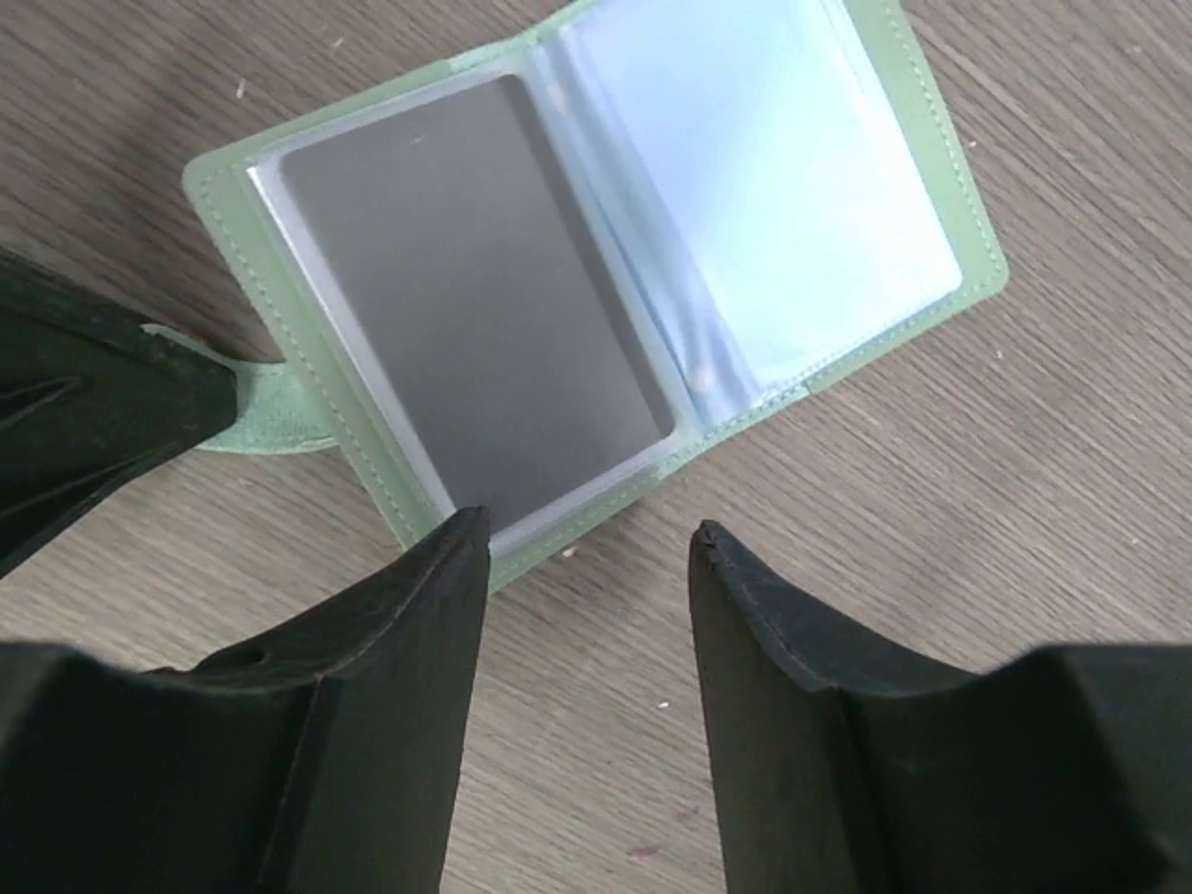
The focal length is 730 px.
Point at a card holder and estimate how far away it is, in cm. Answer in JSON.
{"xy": [548, 261], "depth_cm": 16.7}
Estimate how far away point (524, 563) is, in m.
0.177
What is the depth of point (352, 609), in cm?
9.3
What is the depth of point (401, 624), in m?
0.089
